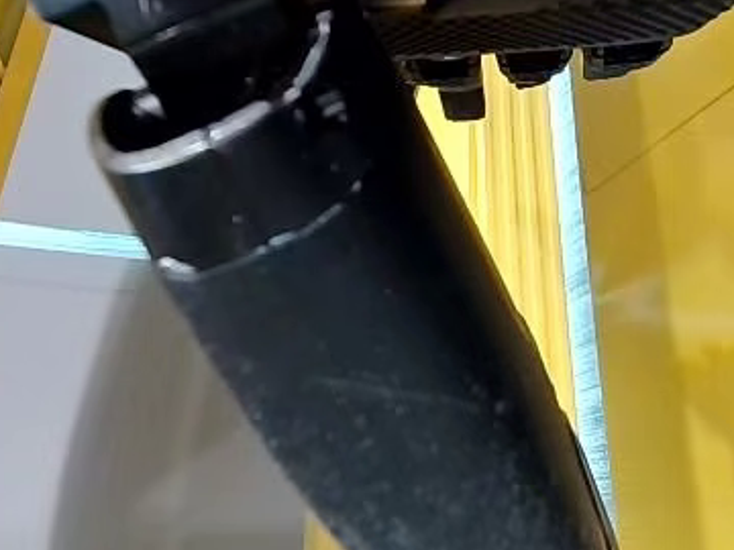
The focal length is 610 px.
> Say how far the surface at 437,286 is from the surface at 482,459. Tell me briefly.
I'd say 0.9 inches.
> Along the viewing direction, how far away is the surface at 418,200? Tell me briefly.
Estimated at 2.5 inches.
> The surface at 537,367 — depth? Tell me briefly.
Approximately 3.0 inches.
> Camera distance of the surface at 482,459? Tell me briefly.
2.9 inches from the camera.
> Compute the depth of the surface at 439,186 in camera coordinates. Tell me briefly.
Close to 2.6 inches.
> For the log: distance between the surface at 394,316 and the surface at 637,3? Tell me briefly.
1.9 inches
> Work out how far the surface at 637,3 is from the camera's viewpoint. Tell me briefly.
About 2.8 inches from the camera.
> What's the z-distance of the surface at 394,316 from the camera? Tell me briefly.
It's about 2.5 inches away.
